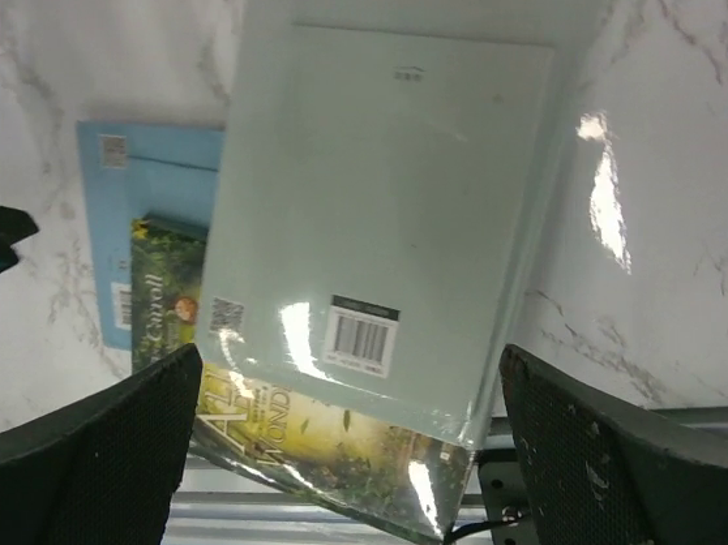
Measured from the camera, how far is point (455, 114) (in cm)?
21.3

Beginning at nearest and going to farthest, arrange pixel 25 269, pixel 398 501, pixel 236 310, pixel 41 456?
pixel 41 456, pixel 236 310, pixel 398 501, pixel 25 269

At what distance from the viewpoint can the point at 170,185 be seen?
0.288 m

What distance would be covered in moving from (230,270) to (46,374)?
0.246 m

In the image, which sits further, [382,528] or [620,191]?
[382,528]

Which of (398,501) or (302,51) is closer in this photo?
(302,51)

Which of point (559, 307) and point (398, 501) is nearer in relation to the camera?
point (559, 307)

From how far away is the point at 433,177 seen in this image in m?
0.218

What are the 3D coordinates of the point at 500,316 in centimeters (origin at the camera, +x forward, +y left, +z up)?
(21.8, -5.8, -1.9)

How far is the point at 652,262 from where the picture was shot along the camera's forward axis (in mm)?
236

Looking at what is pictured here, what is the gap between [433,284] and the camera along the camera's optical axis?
0.732 feet

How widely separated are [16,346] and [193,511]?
0.629 feet

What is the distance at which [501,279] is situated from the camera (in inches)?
8.47

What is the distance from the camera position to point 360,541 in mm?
335

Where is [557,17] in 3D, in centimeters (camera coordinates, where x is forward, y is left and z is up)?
(20.0, -7.5, 9.9)

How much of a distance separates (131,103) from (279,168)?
0.126 metres

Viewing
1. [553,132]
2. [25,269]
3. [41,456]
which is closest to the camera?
[41,456]

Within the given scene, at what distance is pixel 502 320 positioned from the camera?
0.219m

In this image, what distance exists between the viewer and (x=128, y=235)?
0.309 metres

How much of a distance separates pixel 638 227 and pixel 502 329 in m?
0.081

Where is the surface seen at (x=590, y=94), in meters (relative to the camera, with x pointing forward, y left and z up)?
(0.224, -0.099, 0.078)

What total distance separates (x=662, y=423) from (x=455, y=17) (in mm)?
179

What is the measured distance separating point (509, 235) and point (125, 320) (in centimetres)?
25.2
